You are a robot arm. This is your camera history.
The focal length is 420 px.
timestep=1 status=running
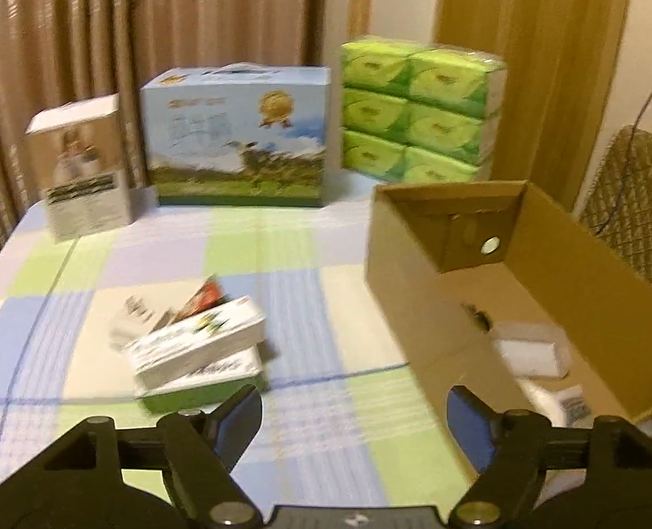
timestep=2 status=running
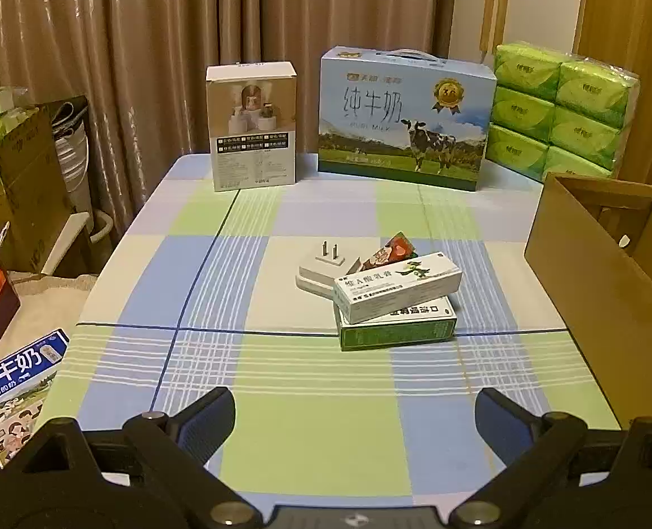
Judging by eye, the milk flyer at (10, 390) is 20.0 in from the camera.
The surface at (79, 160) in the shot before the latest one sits 19.9 in from the camera.
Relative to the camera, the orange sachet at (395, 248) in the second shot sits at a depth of 18.8 in.
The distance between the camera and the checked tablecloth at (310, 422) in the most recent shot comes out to 13.0 in.
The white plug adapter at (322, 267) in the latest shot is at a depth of 18.0 in.
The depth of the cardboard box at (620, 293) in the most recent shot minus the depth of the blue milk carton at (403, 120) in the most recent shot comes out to -12.1 in.
